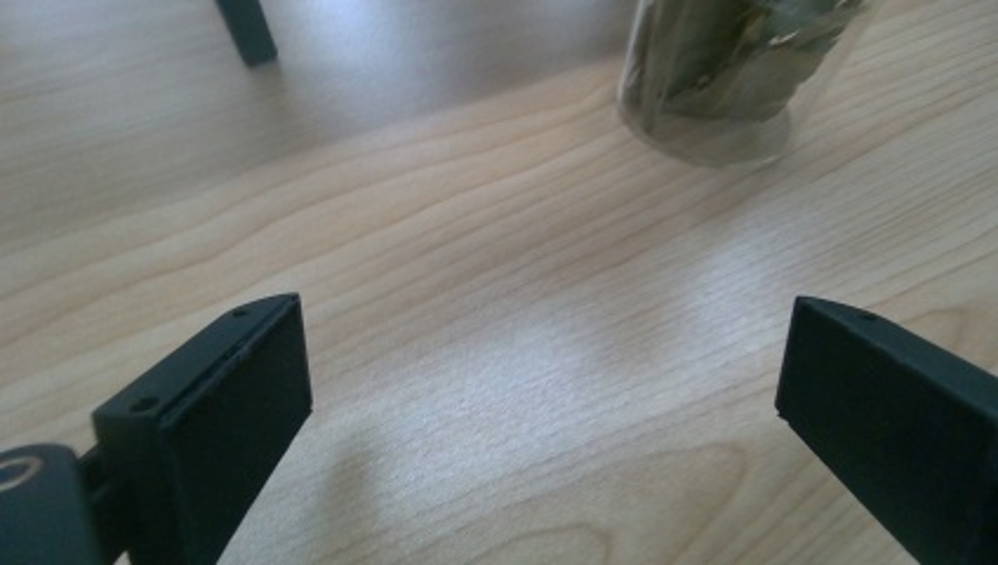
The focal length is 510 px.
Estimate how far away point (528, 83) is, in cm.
19.1
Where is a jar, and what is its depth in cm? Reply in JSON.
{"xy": [733, 60], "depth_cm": 14.5}
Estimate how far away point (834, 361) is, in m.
0.073
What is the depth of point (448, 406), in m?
0.122
